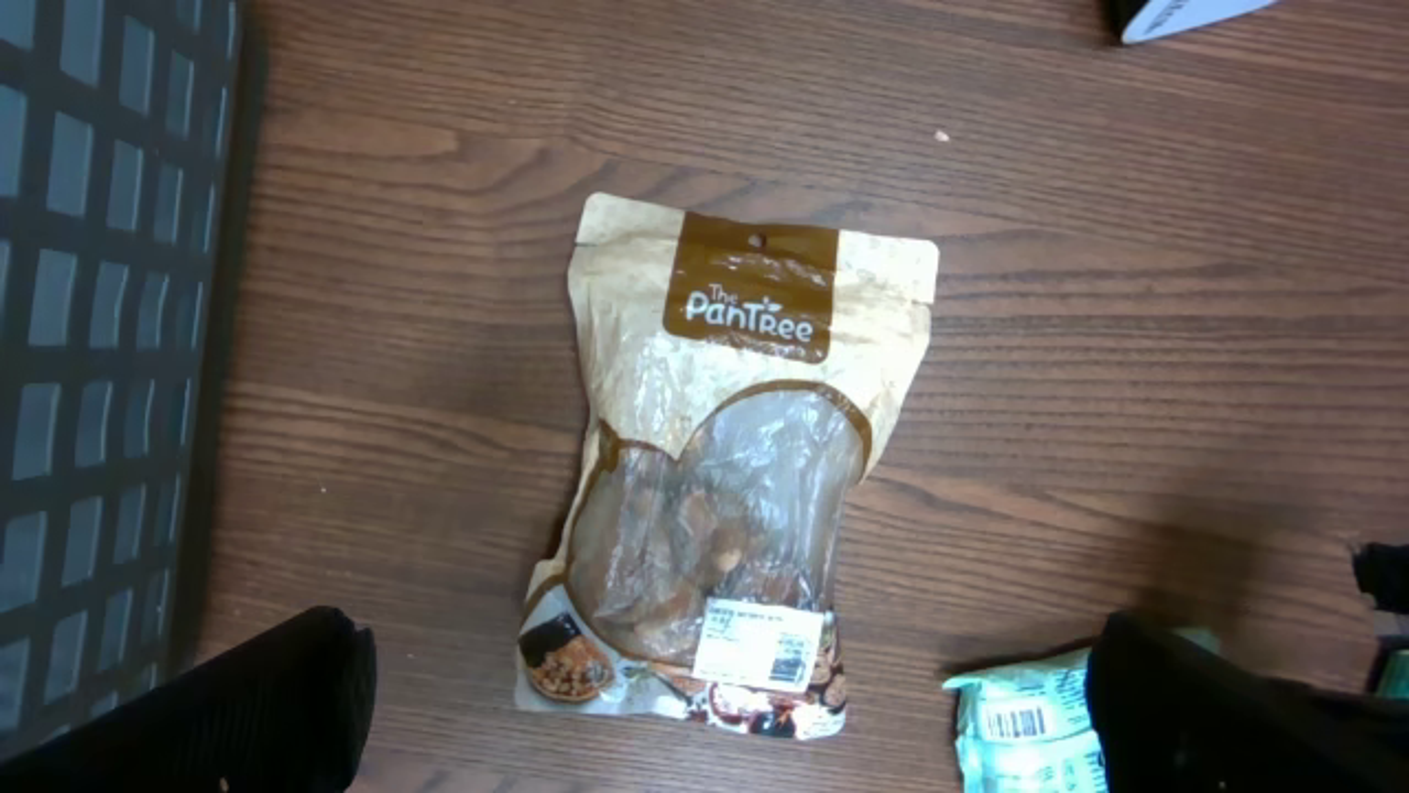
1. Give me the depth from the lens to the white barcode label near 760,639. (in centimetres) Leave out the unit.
29.5
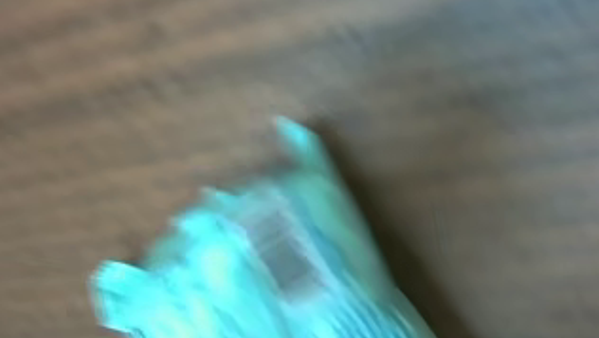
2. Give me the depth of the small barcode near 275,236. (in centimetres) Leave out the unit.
14.7
